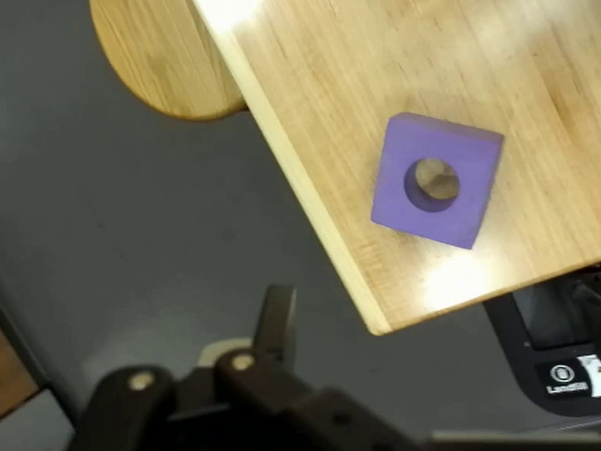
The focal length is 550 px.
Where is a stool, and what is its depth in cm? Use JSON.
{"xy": [165, 41], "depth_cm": 84.0}
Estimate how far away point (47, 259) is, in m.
2.095
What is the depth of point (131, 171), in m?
1.809
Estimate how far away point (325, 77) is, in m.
0.423
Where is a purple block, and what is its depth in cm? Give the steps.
Pixel: (478, 188)
Edges: (379, 165), (490, 193)
Apparent size = √((490 - 379)² + (193 - 165)²) = 114 px
Actual size ≈ 7.8 cm
Distance from the camera = focal length × actual size / apparent size = 550 × 7.8 / 114 = 37.6 cm
